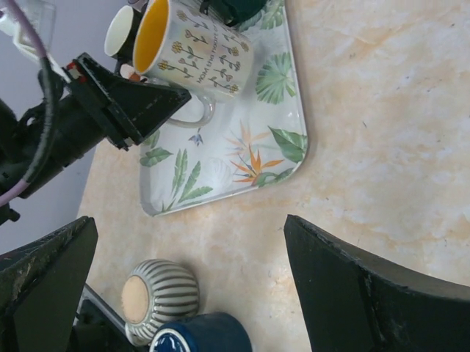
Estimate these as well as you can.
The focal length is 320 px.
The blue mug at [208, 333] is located 24cm from the end effector's fingertips.
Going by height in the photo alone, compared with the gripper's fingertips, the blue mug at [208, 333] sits lower.
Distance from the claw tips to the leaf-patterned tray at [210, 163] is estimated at 31cm.
